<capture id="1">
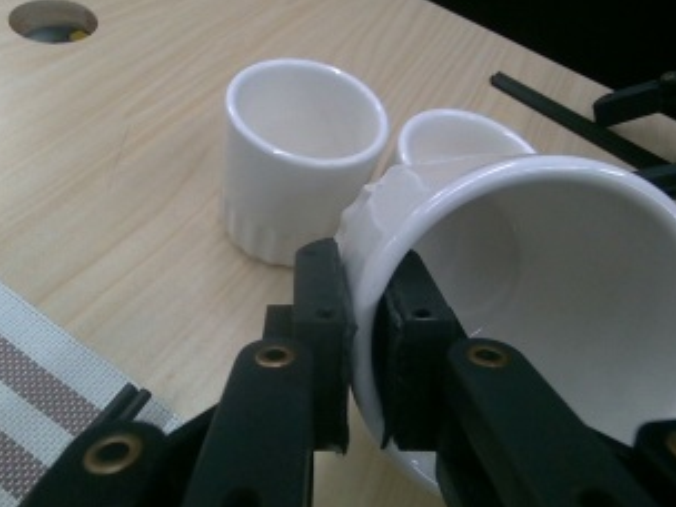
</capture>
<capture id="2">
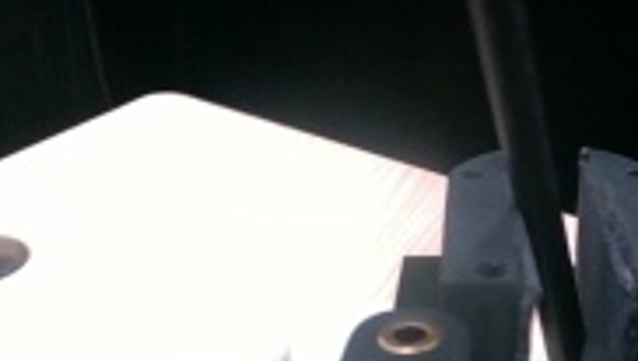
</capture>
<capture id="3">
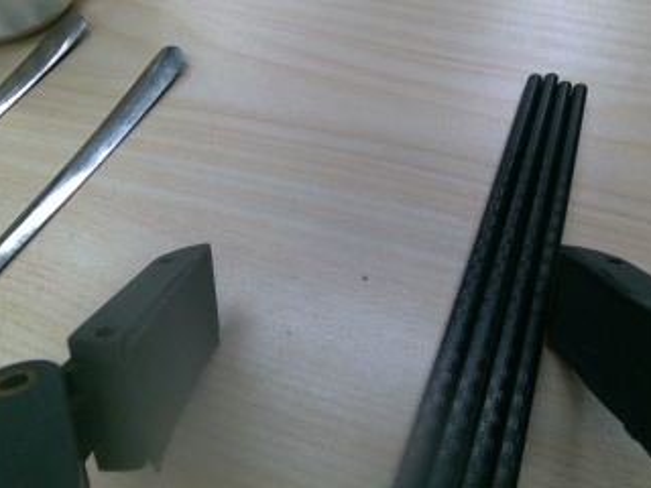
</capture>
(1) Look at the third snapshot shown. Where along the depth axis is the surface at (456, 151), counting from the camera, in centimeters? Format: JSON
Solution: {"result_cm": 12.9}
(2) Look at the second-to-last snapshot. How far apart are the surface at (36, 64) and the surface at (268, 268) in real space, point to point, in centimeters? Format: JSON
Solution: {"result_cm": 122.4}
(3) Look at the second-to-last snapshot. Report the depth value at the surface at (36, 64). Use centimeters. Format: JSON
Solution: {"result_cm": 157.4}
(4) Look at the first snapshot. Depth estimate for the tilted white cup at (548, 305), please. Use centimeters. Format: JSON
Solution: {"result_cm": 14.6}
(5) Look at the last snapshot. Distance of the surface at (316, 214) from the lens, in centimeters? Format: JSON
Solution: {"result_cm": 12.0}
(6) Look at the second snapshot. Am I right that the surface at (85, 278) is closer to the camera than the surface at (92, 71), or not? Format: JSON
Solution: {"result": true}
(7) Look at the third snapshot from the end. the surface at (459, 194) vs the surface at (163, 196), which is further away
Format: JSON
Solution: {"result": "surface at (163, 196)"}
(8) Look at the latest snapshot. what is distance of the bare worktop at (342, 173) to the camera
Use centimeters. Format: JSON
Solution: {"result_cm": 12.6}
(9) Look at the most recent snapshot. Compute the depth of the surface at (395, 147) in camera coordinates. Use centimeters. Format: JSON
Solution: {"result_cm": 13.0}
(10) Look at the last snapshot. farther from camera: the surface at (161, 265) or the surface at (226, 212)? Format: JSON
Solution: {"result": "surface at (226, 212)"}
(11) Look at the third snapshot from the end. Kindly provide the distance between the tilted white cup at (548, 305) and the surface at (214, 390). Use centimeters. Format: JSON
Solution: {"result_cm": 11.9}
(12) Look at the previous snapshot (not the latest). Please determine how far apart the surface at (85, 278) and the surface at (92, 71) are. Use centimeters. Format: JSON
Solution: {"result_cm": 122.7}
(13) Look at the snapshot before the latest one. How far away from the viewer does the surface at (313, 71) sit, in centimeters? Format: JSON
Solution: {"result_cm": 134.3}
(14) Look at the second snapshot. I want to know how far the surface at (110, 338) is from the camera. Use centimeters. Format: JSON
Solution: {"result_cm": 43.0}
